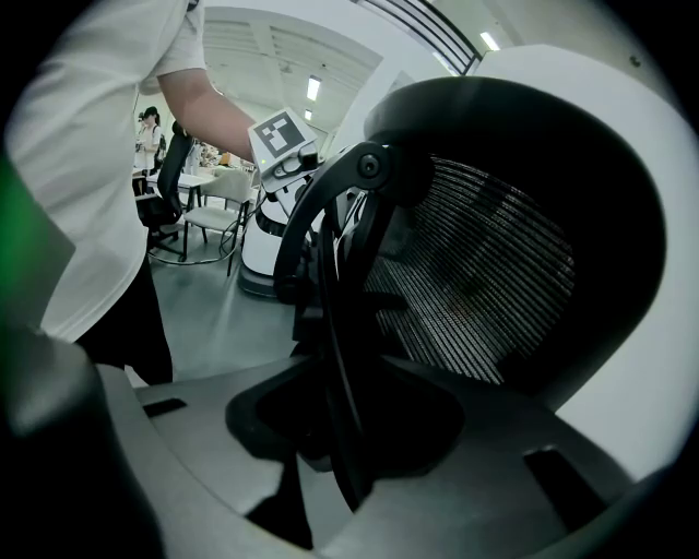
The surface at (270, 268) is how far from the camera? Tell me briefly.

I'd say 43.3 in.

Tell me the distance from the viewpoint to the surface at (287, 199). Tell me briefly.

The depth is 8.4 in.

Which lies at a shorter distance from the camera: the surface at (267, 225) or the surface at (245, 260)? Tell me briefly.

Closer: the surface at (267, 225)

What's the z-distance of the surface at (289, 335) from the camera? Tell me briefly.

It's roughly 42.3 in from the lens.

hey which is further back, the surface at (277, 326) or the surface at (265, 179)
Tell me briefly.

The surface at (277, 326) is more distant.

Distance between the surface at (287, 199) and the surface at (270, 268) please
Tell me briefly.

The distance is about 39.7 in.

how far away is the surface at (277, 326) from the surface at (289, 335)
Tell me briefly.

~4.2 in

